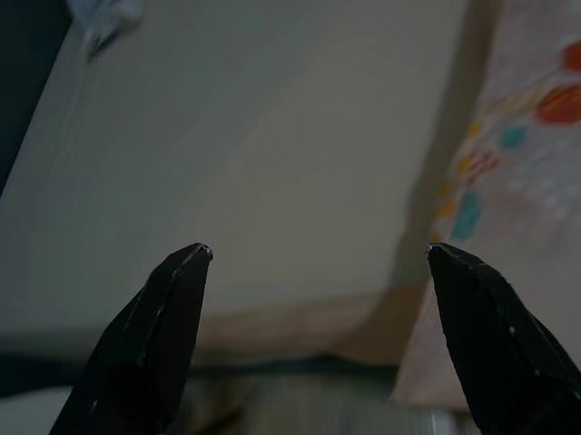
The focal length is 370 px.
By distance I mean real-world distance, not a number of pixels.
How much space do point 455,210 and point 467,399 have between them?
7.71 inches

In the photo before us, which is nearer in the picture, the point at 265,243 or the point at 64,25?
the point at 265,243

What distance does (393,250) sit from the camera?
355 millimetres

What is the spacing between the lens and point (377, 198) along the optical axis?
1.272 feet

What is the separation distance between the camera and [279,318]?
1.242 feet

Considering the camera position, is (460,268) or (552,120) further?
(552,120)

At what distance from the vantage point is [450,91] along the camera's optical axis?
0.419 metres

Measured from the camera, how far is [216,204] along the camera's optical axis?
1.486 ft

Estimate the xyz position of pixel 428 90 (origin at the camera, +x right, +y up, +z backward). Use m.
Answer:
(0.160, 0.149, -0.436)

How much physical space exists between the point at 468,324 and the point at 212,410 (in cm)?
84.0

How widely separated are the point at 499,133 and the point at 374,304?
0.181 m

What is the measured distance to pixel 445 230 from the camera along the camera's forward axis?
261mm

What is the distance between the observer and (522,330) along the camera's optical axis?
71mm

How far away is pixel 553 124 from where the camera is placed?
240mm

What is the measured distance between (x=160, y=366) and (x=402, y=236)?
31.5cm

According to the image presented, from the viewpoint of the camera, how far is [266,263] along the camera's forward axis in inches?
15.58

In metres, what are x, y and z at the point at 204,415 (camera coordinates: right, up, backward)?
(-0.191, -0.430, -0.793)

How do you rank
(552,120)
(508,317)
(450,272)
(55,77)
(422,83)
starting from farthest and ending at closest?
(55,77)
(422,83)
(552,120)
(450,272)
(508,317)

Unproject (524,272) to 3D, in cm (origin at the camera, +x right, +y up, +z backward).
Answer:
(13.4, -3.3, -21.4)

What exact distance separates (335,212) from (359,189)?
0.036m

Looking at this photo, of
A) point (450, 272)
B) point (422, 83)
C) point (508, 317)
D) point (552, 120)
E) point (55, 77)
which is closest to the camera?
point (508, 317)
